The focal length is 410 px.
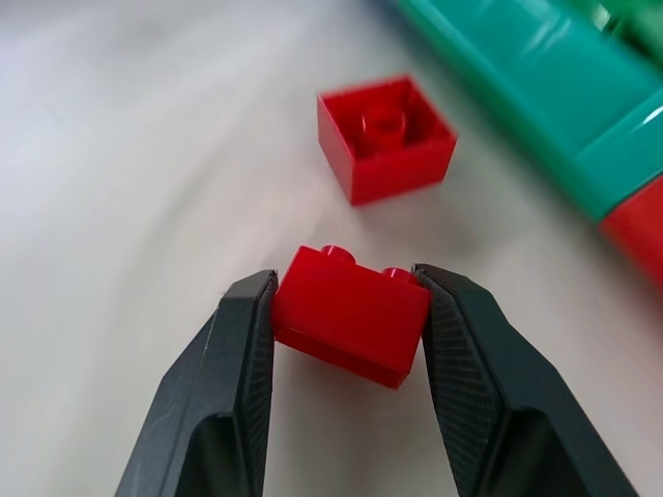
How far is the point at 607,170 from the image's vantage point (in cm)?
10.1

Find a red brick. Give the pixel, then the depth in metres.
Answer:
(352, 314), 0.085 metres

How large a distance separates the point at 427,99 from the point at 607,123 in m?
0.05

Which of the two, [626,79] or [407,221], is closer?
[626,79]

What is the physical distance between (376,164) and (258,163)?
0.05 meters

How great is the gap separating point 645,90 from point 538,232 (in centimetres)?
4.6

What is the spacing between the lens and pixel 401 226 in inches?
5.28

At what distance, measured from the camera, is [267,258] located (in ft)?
0.43

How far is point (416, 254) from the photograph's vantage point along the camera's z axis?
12.8 cm

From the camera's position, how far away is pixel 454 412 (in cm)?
7.3

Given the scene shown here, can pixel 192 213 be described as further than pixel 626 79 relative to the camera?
Yes

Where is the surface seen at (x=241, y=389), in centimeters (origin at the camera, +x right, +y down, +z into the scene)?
(-1.3, 2.1, 6.1)

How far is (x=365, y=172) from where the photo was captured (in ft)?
0.40

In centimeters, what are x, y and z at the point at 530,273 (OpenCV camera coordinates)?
(6.1, 0.8, 12.1)

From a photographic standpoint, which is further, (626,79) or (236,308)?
(626,79)

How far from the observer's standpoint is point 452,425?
74 millimetres

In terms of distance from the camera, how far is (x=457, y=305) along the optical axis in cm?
7.6

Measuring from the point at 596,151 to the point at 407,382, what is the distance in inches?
2.96
